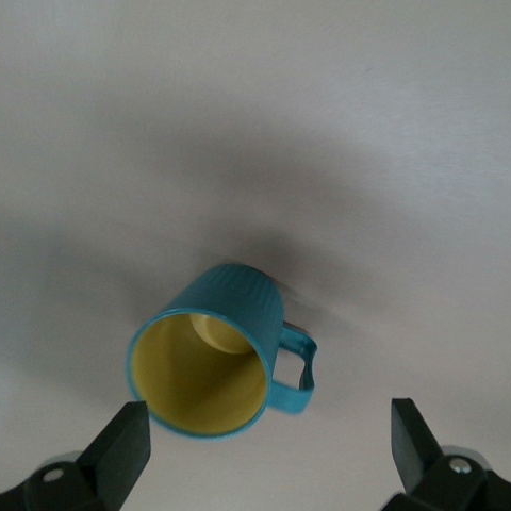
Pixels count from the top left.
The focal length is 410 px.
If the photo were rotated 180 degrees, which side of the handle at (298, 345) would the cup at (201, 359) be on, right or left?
Right.

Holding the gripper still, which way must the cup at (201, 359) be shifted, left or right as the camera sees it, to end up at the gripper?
Right.

